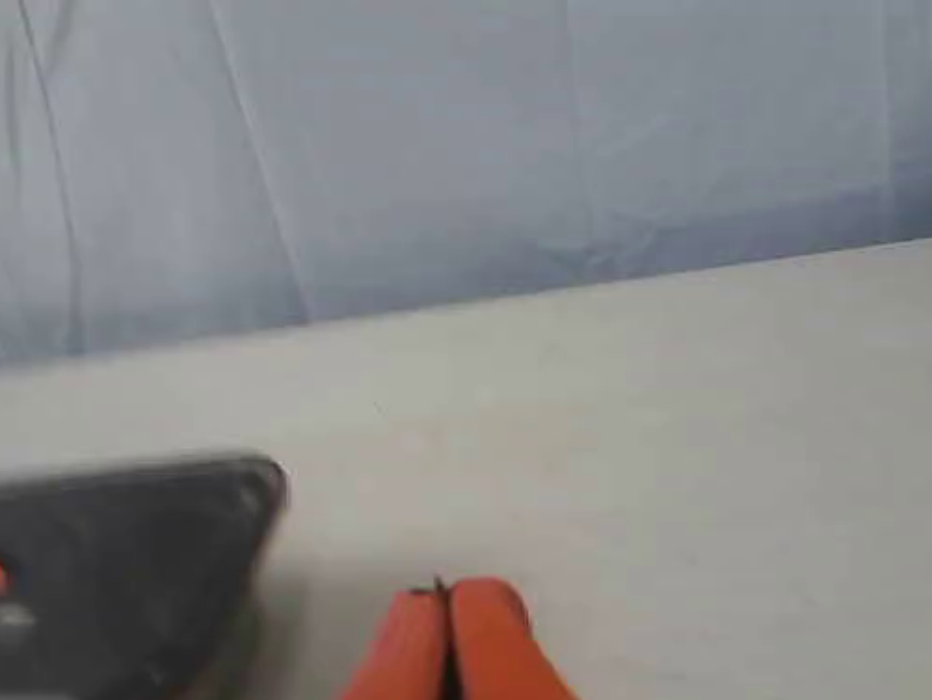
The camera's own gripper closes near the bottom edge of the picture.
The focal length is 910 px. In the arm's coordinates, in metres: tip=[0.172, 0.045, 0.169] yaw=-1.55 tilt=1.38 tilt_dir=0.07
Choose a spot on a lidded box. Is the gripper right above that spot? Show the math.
Lidded box: pixel (47, 615)
Going straight down, the gripper lands: below the picture
Gap right in the picture ≈ -0.179 m
Gap up in the picture ≈ 0.169 m
Picture right, in the arm's axes = (cos(yaw), sin(yaw)) = (cos(-1.55), sin(-1.55)) = (0.021, -1.000)
Picture up, in the arm's axes = (-sin(yaw), cos(yaw)) = (1.000, 0.021)
Move = gap right · picture right + gap up · picture up = -0.179 · (0.021, -1.000) + 0.169 · (1.000, 0.021) = (0.165, 0.183) m
Target = tip + move = (0.172, 0.045) + (0.165, 0.183) = (0.337, 0.228) m
Distance to move = √(0.165² + 0.183²) = 0.246 m
Lined up (within 0.02 m)? 0.246 ≥ 0.02, so no
